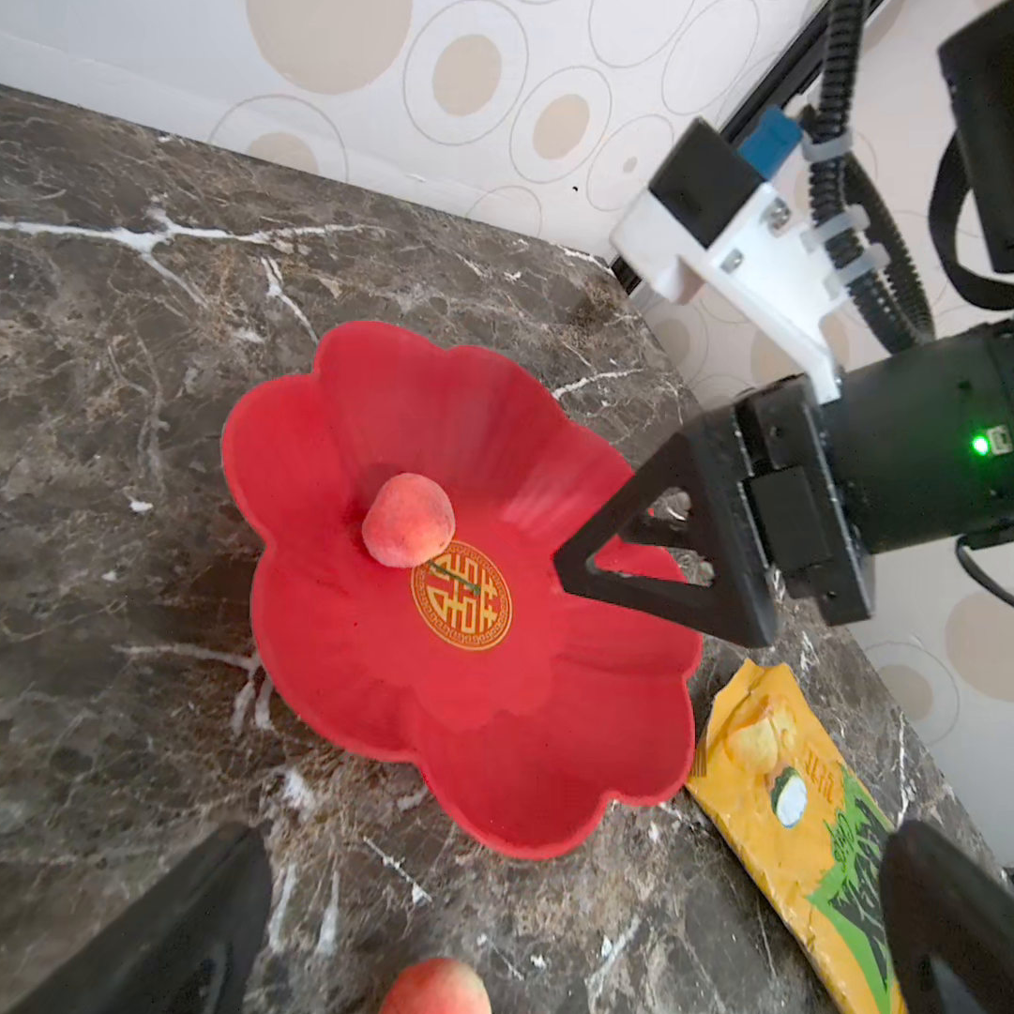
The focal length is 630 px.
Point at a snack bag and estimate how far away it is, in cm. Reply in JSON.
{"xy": [776, 788], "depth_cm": 37.4}
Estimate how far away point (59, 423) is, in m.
0.25
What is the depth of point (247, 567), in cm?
26.6
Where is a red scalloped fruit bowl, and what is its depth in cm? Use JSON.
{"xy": [450, 667], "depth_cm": 30.1}
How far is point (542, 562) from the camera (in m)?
0.38
